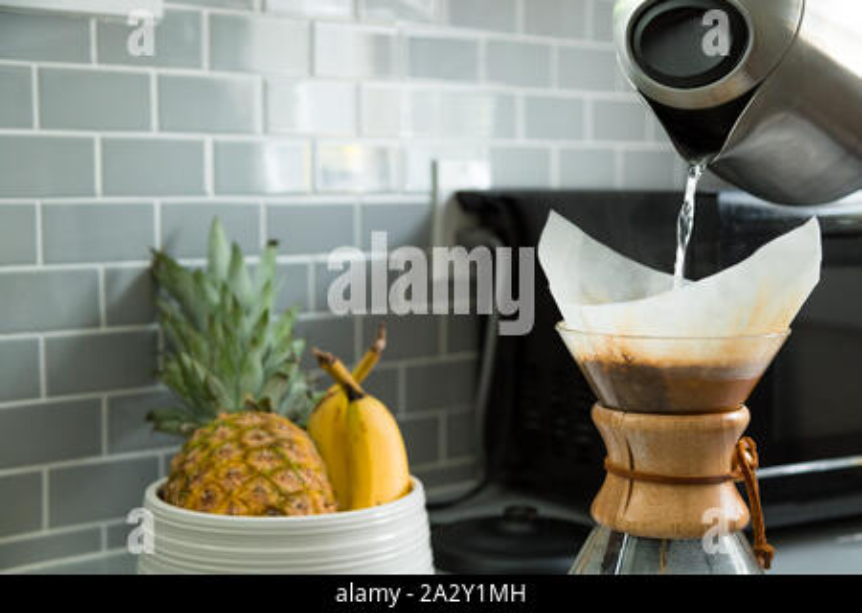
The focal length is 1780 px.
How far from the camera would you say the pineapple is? 141.4 cm
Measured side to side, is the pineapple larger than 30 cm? No
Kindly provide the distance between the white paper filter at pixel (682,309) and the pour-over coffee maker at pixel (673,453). 7.9 cm
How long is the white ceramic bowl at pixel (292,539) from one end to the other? 20.5 cm
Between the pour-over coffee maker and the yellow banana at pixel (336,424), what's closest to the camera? The pour-over coffee maker
